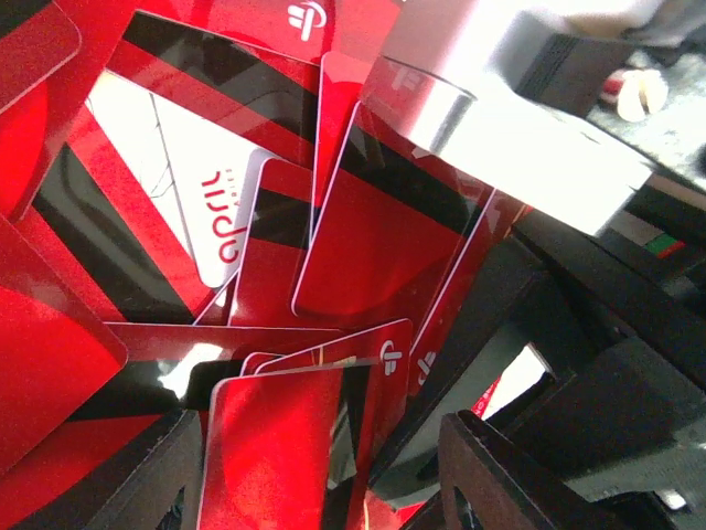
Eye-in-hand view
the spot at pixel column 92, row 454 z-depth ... 8.4 cm
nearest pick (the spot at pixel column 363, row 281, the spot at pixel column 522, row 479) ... the spot at pixel column 522, row 479
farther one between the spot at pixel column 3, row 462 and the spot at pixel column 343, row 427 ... the spot at pixel column 343, row 427
